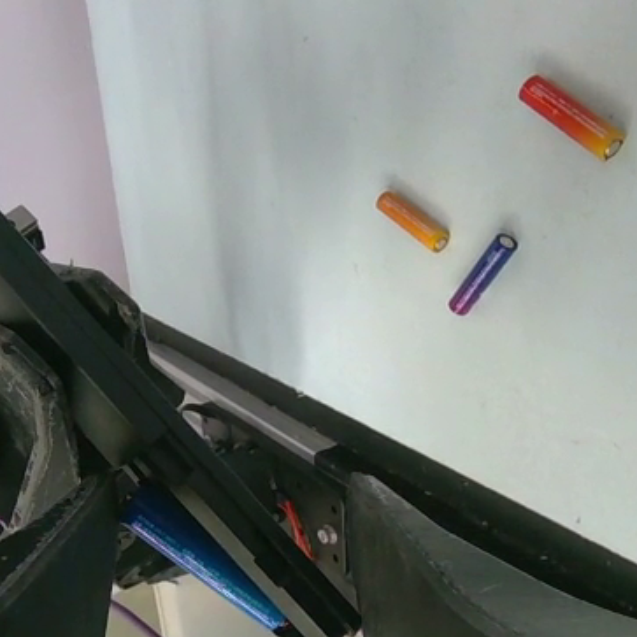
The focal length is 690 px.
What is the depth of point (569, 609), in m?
0.08
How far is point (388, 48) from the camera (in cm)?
31.7
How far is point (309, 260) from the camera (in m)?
0.42
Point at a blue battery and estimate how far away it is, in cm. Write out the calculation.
Position in the image: (483, 272)
Edge pixels: (454, 313), (511, 235)
Size in pixels = sqrt((511 - 454)^2 + (313 - 235)^2) = 97 px
Actual size: about 4.3 cm
Depth = focal length * actual size / size in pixels = 690 * 4.3 / 97 = 30.6 cm
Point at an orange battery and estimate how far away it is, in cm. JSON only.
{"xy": [553, 104], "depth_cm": 24.7}
